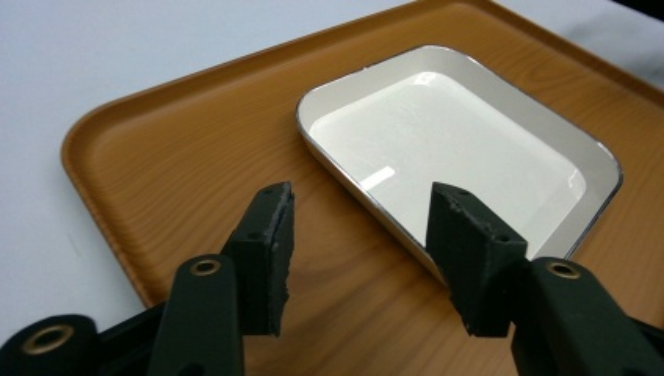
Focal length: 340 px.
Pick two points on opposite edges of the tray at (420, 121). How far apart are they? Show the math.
True size ≈ 16.1 cm
Edges: (331, 83), (575, 246)
Size in pixels = √((575 − 331)² + (246 − 83)²) = 293 px
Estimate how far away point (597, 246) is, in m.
0.186
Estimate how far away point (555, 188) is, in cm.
20.8
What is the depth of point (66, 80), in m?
0.214
